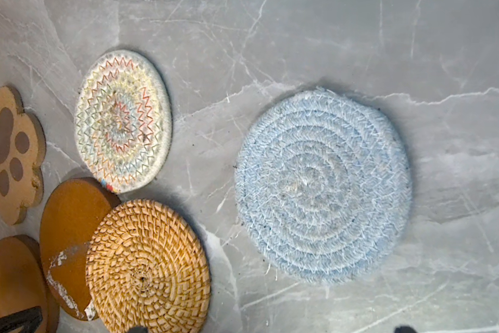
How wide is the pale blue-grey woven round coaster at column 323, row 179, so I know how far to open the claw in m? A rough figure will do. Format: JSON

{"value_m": 0.10}

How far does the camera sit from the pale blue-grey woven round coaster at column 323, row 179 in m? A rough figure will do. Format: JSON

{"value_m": 0.21}

